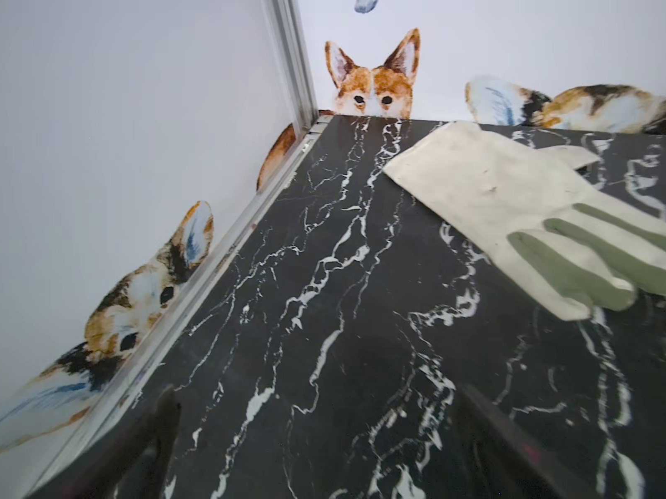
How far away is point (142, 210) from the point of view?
0.972 ft

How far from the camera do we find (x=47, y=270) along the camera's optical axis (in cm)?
23.4

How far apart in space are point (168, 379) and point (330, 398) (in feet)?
0.499

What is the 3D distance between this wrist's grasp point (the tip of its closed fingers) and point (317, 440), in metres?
0.139

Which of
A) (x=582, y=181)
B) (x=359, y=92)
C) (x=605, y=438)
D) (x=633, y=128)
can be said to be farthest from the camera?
(x=359, y=92)

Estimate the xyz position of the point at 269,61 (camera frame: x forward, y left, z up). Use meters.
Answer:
(0.414, 0.096, 0.267)

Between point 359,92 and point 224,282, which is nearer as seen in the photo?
point 224,282

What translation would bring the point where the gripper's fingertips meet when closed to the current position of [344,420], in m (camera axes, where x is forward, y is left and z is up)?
(0.116, -0.013, -0.071)

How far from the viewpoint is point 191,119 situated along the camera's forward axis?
12.75 inches

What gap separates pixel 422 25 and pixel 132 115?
1.197 ft

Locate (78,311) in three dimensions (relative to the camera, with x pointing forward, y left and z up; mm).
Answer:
(262, 250, -57)

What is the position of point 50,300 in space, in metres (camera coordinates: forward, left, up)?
(0.240, 0.255, -0.043)

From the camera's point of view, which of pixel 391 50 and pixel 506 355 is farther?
pixel 391 50

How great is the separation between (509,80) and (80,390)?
1.997 feet

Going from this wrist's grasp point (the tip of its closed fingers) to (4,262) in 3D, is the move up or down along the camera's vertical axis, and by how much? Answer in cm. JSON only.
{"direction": "up", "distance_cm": 3.9}

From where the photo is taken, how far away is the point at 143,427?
0.076 meters

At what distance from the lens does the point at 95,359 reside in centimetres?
28.6

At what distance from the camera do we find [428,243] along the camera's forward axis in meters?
0.293

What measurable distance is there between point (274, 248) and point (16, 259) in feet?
0.715

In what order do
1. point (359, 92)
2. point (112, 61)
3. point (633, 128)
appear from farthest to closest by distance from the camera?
point (359, 92), point (633, 128), point (112, 61)

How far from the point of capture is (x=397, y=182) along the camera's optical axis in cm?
34.8

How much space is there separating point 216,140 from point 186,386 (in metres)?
0.277

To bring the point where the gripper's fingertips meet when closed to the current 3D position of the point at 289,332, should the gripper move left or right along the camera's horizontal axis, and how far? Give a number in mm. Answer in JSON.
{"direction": "left", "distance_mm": 37}

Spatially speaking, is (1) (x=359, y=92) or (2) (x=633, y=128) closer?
(2) (x=633, y=128)

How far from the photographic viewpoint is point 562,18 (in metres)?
0.317

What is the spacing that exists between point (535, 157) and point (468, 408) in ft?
1.033

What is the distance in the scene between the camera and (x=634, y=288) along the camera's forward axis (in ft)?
0.732
